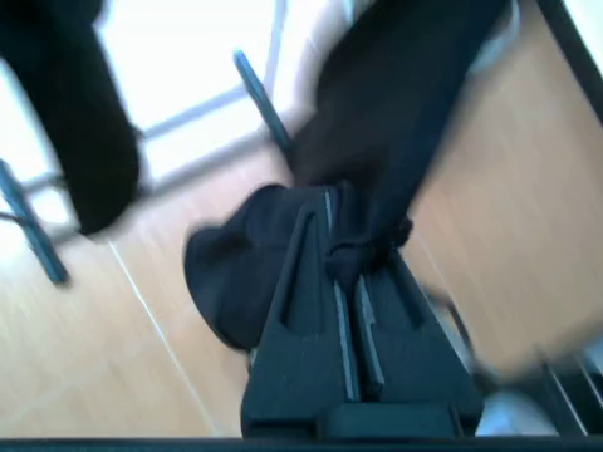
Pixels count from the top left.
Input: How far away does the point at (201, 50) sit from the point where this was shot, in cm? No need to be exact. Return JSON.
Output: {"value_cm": 126}
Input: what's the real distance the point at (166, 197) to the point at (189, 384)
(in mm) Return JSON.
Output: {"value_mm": 549}
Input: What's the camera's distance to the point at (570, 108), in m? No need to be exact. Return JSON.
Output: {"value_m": 1.48}
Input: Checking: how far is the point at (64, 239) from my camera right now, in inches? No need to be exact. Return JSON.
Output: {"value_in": 46}
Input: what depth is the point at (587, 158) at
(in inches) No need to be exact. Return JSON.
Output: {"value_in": 58}
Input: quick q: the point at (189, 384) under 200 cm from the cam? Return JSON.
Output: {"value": true}
